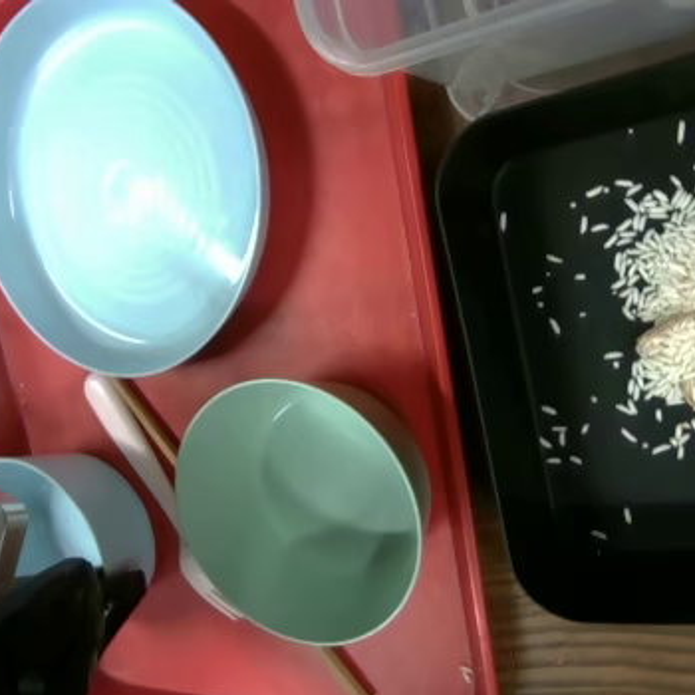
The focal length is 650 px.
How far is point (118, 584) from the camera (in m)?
0.319
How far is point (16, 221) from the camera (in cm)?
35.1
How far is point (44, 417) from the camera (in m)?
0.386
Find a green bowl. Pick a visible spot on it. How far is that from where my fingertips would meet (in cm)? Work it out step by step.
Where the fingertips would meet: pixel (407, 592), depth: about 9.5 cm
Green bowl: pixel (302, 475), depth: about 31.7 cm
Ahead = object depth - fingertip depth = 31.7 - 9.5 = 22.2 cm
Right of the fingertips: about -5.2 cm
Down from the fingertips: about 2.4 cm
Distance = sqrt(ahead^2 + right^2 + down^2) = sqrt(22.2^2 + (-5.2)^2 + 2.4^2) = 22.9 cm
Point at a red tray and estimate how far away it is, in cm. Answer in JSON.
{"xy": [338, 318], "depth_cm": 29.7}
